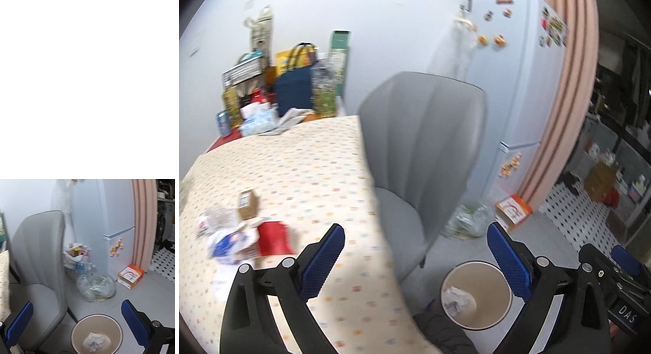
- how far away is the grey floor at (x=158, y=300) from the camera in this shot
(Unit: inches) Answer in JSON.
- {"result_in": 37.8}
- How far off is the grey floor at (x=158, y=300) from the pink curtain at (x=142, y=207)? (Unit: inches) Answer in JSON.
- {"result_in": 37.0}
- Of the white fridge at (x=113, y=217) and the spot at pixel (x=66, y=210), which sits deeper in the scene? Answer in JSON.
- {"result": "spot at pixel (x=66, y=210)"}
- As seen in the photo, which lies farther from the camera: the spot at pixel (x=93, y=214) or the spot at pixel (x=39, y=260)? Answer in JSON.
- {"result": "spot at pixel (x=93, y=214)"}
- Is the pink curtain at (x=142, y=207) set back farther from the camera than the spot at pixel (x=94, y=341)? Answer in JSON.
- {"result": true}
